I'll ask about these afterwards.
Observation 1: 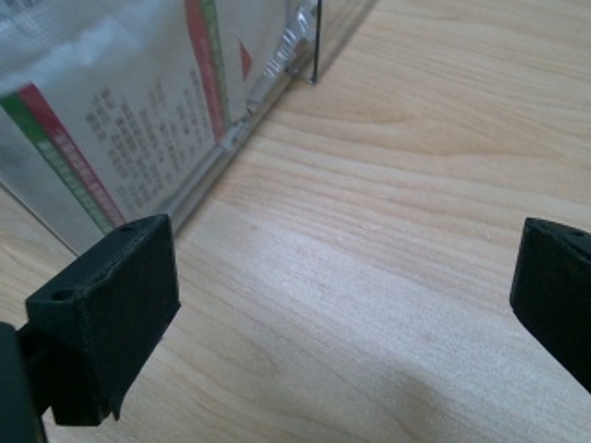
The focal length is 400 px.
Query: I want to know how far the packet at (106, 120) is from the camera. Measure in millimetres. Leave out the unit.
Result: 97
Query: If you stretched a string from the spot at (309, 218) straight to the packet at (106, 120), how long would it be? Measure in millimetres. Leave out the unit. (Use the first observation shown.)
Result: 80
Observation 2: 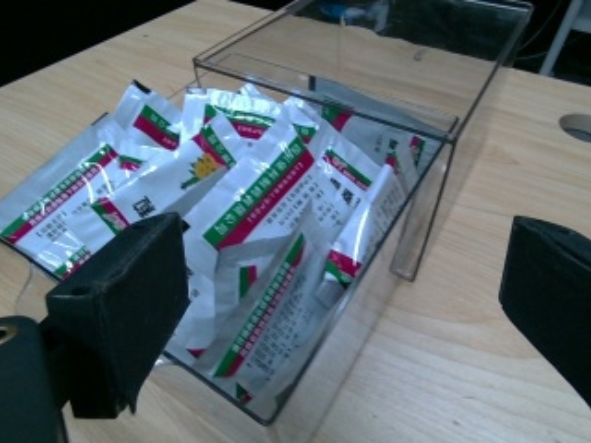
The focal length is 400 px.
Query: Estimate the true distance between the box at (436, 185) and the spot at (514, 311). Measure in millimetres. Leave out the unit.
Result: 108
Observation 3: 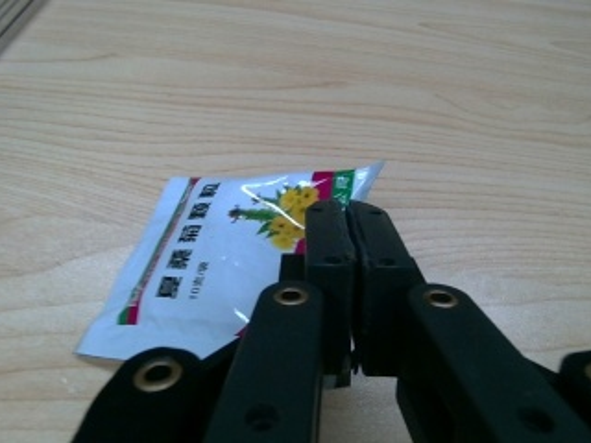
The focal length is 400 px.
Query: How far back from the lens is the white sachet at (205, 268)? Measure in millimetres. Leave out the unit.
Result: 133
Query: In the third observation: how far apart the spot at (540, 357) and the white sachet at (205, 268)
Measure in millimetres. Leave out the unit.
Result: 111
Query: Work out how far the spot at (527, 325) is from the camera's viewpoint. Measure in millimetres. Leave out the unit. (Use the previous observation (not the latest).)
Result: 85
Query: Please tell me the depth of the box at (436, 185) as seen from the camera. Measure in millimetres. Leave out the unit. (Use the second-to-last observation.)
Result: 190
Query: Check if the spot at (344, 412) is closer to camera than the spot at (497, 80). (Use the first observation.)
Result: yes
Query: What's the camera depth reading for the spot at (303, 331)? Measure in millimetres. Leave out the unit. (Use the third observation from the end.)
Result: 130
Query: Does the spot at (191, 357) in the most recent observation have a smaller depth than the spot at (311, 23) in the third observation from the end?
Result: yes
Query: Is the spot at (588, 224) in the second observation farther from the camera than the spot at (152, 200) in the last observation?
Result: yes
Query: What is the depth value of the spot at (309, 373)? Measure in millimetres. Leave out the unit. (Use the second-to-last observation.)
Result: 139
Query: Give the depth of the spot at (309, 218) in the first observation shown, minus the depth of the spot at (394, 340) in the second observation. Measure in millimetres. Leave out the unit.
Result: -74
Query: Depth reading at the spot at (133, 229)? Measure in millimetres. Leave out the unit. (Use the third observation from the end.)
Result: 84
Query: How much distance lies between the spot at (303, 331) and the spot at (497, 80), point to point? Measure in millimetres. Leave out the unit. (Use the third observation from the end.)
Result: 167
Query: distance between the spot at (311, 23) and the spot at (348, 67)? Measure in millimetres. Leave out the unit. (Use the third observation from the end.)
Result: 38
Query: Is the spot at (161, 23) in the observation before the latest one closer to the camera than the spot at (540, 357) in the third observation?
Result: no
